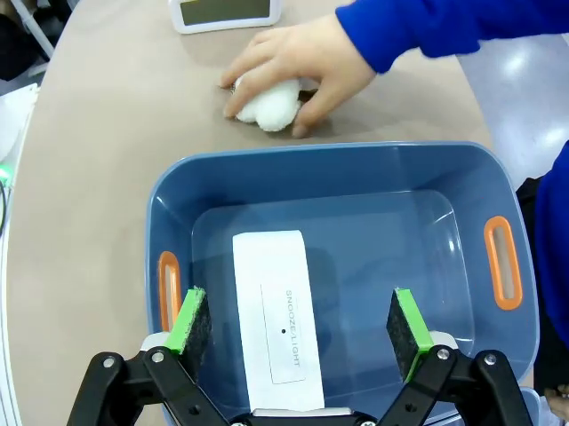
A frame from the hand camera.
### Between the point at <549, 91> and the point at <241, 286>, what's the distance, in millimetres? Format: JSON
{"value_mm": 2354}

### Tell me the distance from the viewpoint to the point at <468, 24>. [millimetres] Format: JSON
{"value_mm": 191}

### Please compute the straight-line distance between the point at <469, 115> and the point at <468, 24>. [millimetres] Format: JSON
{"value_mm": 188}

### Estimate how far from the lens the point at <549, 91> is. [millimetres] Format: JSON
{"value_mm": 1479}

